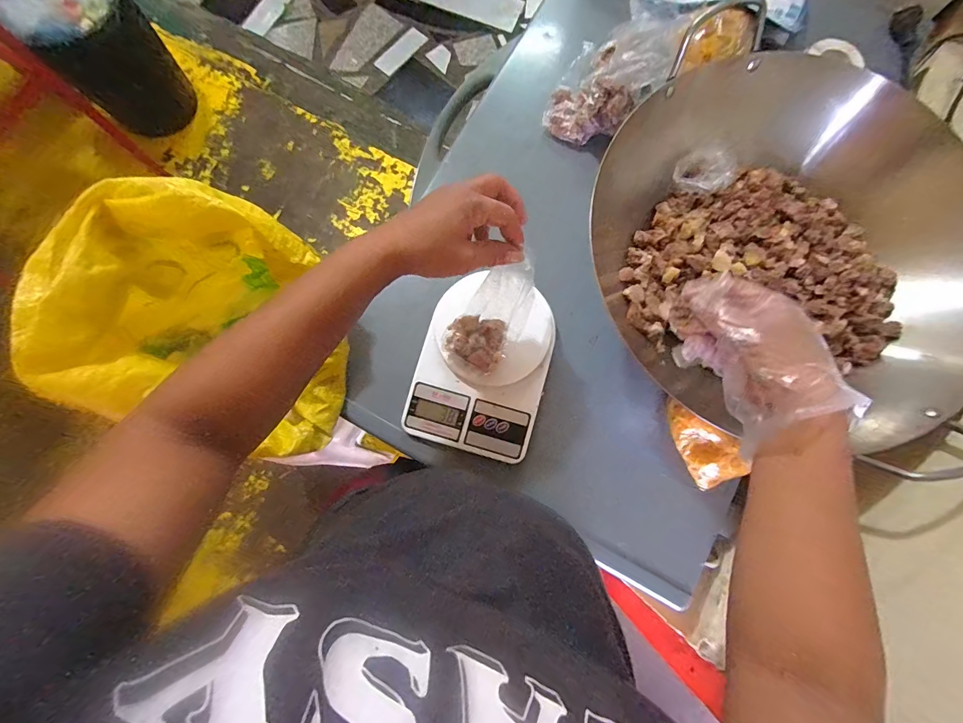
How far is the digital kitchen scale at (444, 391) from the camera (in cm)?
48.1
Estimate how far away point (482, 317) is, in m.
0.423
